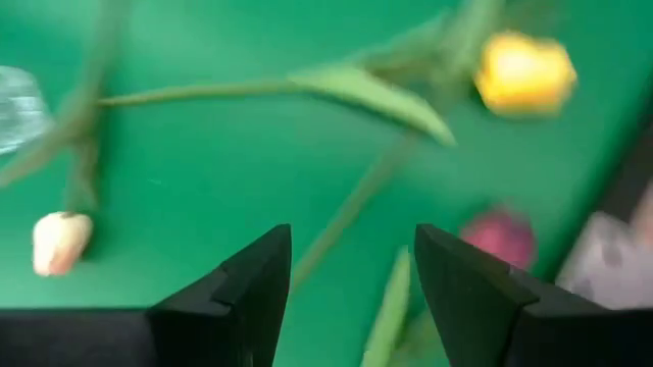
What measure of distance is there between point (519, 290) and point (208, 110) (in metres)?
0.23

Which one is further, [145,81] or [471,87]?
[145,81]

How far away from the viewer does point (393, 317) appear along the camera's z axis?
0.23 m

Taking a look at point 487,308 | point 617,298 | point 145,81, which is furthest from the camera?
point 145,81

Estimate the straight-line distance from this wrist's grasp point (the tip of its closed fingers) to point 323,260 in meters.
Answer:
0.13

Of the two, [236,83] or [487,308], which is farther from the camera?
[236,83]

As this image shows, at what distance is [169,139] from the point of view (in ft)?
0.83

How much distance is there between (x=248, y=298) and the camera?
0.06m

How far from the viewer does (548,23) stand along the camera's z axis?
0.673 feet

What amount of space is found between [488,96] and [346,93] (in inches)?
3.57

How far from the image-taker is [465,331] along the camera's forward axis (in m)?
0.08

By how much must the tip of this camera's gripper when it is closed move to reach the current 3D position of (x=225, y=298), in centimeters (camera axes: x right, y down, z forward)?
(-2.8, 0.2, -5.0)

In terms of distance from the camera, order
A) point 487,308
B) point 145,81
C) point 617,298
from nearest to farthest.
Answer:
point 487,308 → point 617,298 → point 145,81

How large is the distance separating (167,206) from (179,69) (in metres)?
0.10

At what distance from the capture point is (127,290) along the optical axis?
264mm

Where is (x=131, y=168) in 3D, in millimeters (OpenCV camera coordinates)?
(-152, -10, 259)

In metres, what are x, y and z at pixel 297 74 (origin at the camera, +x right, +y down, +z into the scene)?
(-0.019, -0.075, 0.233)

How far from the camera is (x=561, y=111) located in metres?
0.21

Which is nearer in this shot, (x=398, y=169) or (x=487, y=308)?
(x=487, y=308)

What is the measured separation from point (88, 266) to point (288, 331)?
0.17 meters

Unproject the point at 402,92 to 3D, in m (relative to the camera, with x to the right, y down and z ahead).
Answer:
(0.052, -0.060, 0.222)

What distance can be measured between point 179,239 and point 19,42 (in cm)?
20.7

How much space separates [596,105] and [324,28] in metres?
0.18

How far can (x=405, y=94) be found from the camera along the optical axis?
222mm

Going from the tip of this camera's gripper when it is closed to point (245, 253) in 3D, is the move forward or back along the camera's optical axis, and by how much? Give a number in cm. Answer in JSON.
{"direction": "back", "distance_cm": 3.1}

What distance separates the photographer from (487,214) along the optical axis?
21.7cm

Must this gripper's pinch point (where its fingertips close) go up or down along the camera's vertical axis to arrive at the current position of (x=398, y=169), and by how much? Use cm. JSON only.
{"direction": "up", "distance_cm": 2.7}
